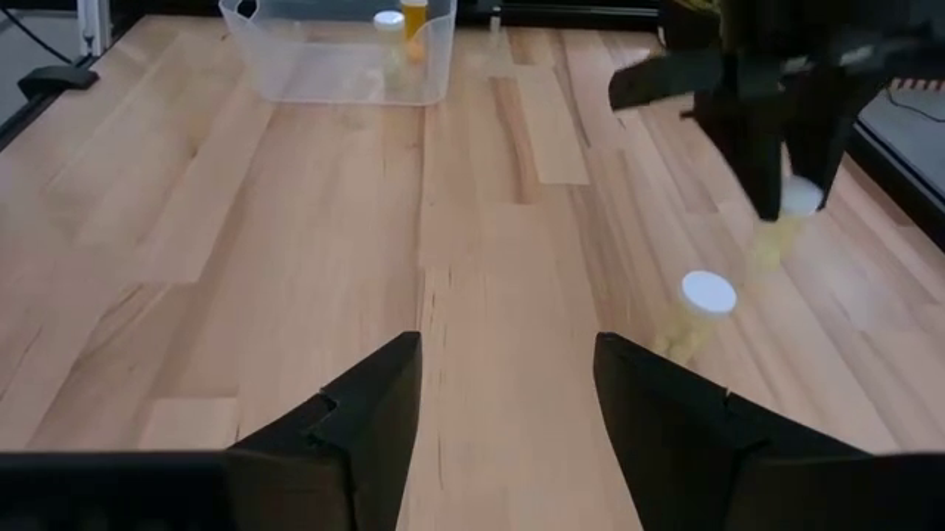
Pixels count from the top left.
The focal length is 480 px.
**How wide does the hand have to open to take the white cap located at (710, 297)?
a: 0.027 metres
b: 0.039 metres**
a: 0.027 metres

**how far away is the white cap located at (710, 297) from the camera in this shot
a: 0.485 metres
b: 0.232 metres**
b: 0.232 metres

